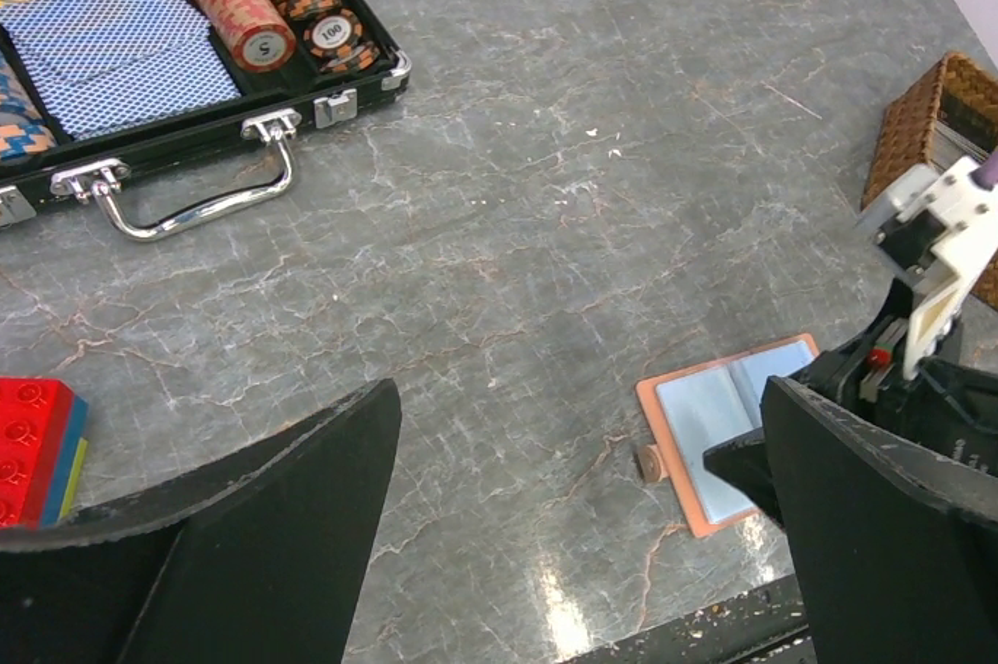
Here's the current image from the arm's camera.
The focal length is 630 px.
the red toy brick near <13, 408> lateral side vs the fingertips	Left
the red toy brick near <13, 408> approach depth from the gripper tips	0.058 meters
